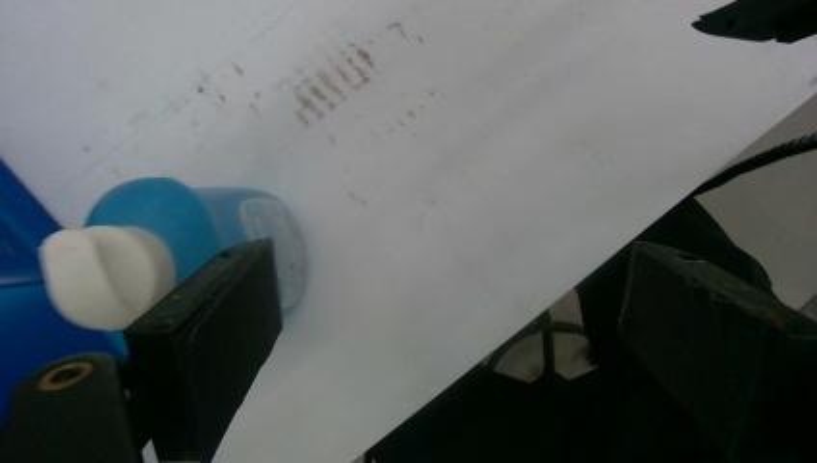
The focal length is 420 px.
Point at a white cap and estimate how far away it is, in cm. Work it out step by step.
Position in the image: (108, 269)
Endpoints: (107, 226), (107, 328)
Size in pixels = 328 − 226 = 102 px
Actual size ≈ 3.2 cm
Depth = focal length × actual size / size in pixels = 420 × 3.2 / 102 = 13.2 cm
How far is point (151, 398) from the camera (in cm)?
6.2
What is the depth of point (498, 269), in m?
0.33
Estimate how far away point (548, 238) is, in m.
0.33
